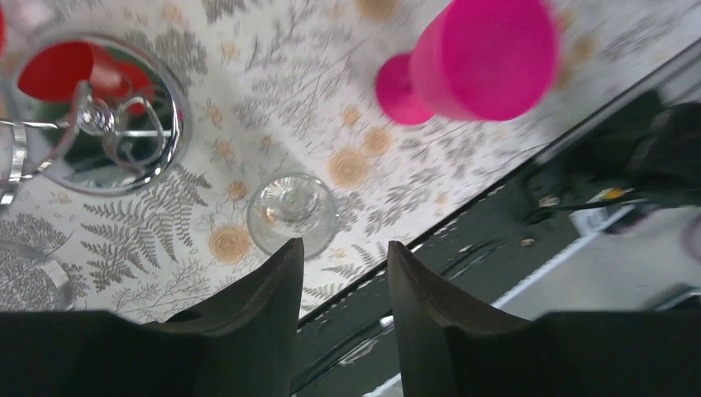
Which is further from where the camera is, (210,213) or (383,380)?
(383,380)

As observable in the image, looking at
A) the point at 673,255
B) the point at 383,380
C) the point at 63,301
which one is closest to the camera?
the point at 63,301

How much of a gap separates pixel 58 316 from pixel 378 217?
361 millimetres

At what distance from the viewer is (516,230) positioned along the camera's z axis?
0.418m

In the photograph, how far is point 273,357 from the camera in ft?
0.293

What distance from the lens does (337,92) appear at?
1.185ft

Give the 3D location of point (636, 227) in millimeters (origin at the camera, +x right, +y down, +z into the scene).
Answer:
(359, 31, 444)

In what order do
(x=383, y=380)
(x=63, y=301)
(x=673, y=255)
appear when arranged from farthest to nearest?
(x=673, y=255) > (x=383, y=380) > (x=63, y=301)

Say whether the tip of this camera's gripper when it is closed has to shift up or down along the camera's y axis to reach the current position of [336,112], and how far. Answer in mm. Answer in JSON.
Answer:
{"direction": "up", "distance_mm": 111}

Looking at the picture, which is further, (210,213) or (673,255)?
(673,255)

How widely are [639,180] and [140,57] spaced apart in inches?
18.63

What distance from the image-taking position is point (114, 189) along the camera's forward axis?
324 millimetres

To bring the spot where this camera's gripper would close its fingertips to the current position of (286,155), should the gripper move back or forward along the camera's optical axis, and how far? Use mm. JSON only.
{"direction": "forward", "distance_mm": 213}

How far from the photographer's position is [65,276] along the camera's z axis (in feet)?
1.136

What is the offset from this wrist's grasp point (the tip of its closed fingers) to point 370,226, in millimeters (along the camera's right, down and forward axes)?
(22, 7, 241)

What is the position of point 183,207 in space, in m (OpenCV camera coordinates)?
(-0.170, 0.005, 0.354)

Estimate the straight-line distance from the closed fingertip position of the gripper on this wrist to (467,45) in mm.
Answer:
146

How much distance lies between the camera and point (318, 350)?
15.82 inches

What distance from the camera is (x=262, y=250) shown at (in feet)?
1.209

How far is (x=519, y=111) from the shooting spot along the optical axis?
0.219m

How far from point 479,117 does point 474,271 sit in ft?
0.818

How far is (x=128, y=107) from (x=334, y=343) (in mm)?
318

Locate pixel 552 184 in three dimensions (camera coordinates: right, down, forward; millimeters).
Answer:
(231, -21, 407)

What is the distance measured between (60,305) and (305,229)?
0.832 feet

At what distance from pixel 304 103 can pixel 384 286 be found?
218 mm

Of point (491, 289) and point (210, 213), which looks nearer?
point (210, 213)

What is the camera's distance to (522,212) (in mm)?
416
